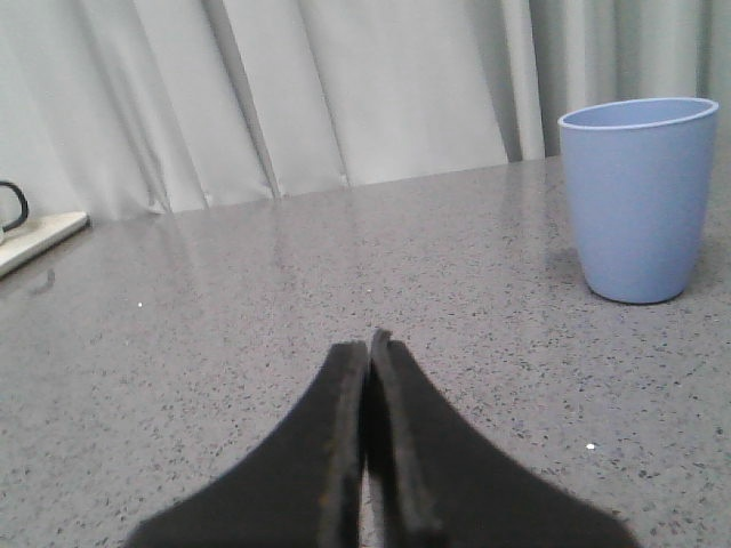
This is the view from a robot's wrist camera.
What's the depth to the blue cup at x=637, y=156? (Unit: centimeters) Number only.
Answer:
28.2
